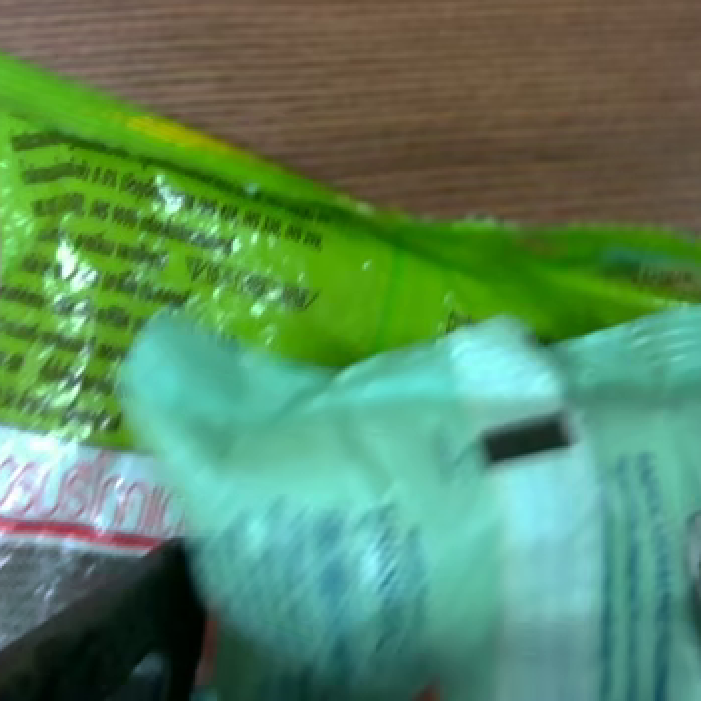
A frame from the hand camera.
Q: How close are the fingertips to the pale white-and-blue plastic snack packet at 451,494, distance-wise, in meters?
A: around 0.027 m
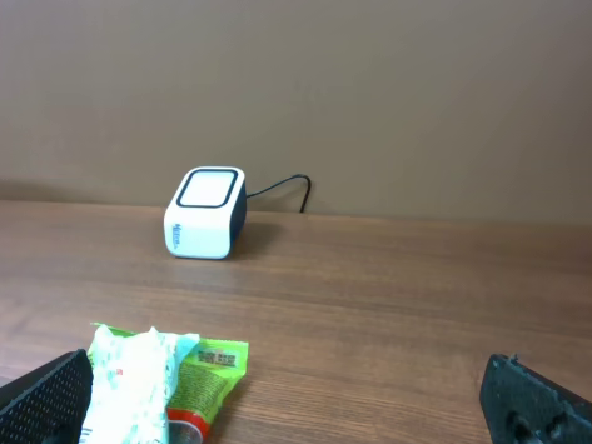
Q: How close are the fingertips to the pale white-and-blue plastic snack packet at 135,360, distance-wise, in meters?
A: around 0.230 m
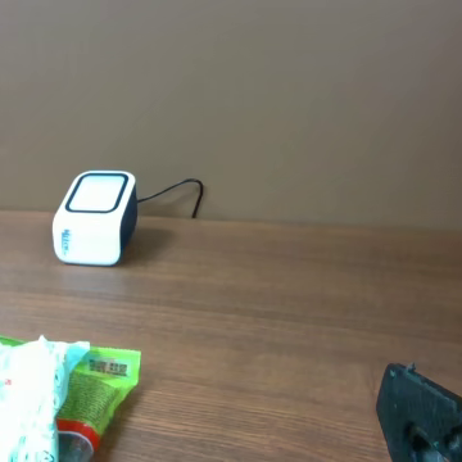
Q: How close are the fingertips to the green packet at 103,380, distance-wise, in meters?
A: around 0.243 m
